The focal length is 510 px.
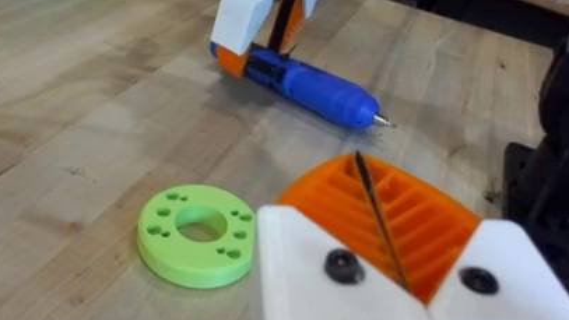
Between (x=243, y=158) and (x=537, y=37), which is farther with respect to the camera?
(x=537, y=37)

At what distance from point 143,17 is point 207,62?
13.0 centimetres

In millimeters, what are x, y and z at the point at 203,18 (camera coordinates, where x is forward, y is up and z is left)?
(670, 190, 109)

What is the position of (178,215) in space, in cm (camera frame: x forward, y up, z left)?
(36.1, -4.0, 7.6)

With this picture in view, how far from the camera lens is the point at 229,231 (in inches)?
14.08

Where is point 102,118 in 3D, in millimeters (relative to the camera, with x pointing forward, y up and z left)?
(453, 39, 167)

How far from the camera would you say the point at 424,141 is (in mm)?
542

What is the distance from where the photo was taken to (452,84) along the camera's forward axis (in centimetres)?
66.5

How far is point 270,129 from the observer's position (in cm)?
49.7

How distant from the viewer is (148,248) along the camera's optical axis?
1.086 feet

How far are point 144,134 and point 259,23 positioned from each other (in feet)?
0.477

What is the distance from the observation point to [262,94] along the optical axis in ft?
1.792

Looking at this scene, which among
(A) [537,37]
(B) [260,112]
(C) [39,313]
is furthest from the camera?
(A) [537,37]

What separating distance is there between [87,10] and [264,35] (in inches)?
9.00

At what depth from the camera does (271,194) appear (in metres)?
0.425

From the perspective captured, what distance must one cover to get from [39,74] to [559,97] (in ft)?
1.518

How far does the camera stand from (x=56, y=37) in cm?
55.2

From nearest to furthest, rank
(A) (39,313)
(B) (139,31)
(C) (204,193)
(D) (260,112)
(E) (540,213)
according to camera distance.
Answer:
(A) (39,313), (C) (204,193), (E) (540,213), (D) (260,112), (B) (139,31)

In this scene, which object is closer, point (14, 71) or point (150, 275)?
point (150, 275)

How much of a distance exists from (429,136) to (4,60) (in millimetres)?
448

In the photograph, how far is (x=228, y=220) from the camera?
0.365 m

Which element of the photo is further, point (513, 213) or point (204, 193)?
point (513, 213)

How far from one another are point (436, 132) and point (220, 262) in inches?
12.67
